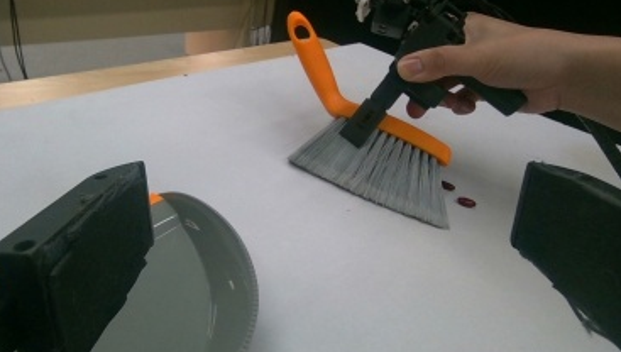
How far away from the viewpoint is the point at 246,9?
5.835 ft

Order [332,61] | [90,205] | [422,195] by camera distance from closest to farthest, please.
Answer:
[90,205]
[422,195]
[332,61]

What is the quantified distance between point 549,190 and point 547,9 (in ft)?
2.908

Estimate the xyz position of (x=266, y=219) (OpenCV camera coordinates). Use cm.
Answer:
(-3.3, 3.2, 27.3)

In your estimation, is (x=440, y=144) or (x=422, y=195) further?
(x=440, y=144)

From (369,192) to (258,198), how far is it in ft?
0.321

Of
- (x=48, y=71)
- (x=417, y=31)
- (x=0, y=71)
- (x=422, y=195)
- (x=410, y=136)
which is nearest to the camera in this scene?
(x=417, y=31)

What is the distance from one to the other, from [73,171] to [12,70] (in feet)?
4.599

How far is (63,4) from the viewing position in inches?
49.54

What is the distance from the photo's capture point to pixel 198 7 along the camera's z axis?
1612 millimetres

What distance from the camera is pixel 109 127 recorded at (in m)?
0.328

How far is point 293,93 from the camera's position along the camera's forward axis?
469 millimetres

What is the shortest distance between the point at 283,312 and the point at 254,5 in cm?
185.8

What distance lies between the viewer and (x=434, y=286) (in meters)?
0.252

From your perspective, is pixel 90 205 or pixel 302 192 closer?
pixel 90 205

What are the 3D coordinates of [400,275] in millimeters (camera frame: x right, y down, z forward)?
(61, 67, 254)

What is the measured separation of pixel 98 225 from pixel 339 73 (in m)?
0.529

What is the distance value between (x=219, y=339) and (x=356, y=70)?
0.494 meters

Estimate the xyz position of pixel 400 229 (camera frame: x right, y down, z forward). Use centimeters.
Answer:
(7.0, 4.2, 29.4)

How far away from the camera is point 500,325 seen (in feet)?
0.775

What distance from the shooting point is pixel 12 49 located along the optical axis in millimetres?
1232

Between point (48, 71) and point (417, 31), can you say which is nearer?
point (417, 31)

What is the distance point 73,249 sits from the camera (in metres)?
0.058
